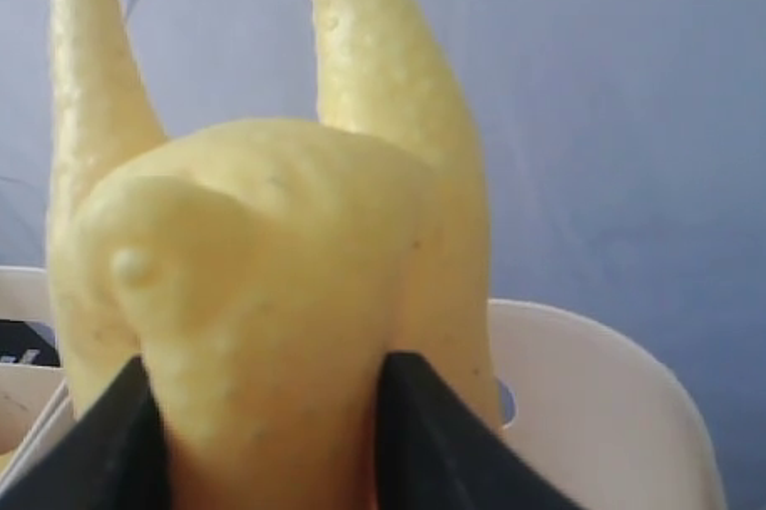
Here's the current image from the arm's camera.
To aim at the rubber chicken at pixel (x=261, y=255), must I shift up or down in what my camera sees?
Up
